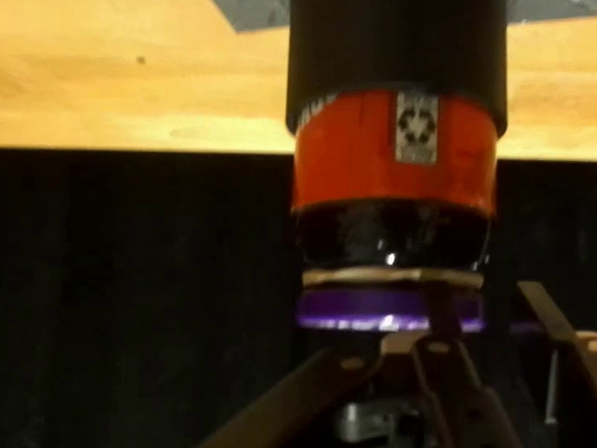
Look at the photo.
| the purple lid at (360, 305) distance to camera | 6.8 inches |
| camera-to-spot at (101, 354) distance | 27.1 inches |
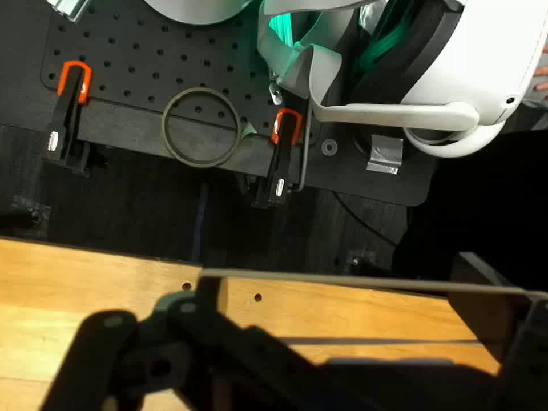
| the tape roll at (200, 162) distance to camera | 17.6 inches |
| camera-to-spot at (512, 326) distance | 4.9 inches |
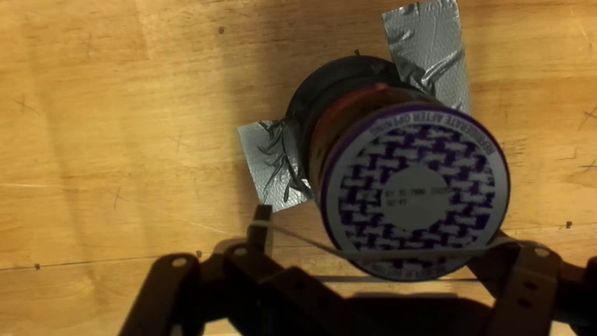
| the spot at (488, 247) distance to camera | 5.1 inches |
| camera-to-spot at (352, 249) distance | 5.0 inches |
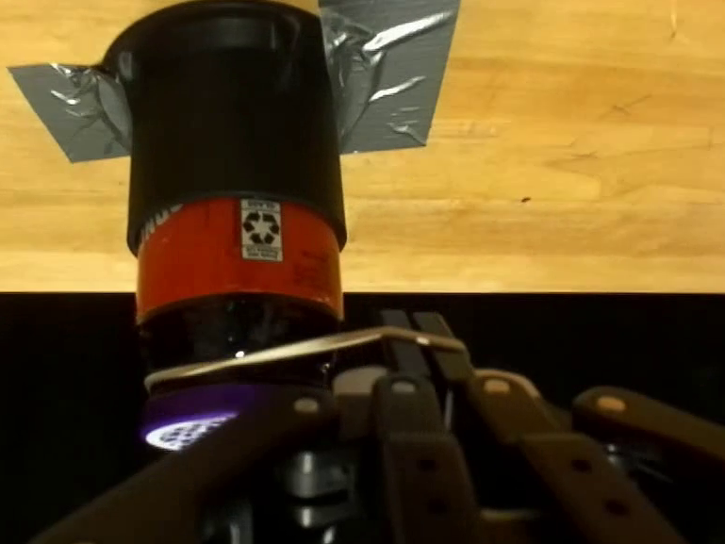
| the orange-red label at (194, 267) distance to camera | 8.2 inches |
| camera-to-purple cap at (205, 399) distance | 7.7 inches |
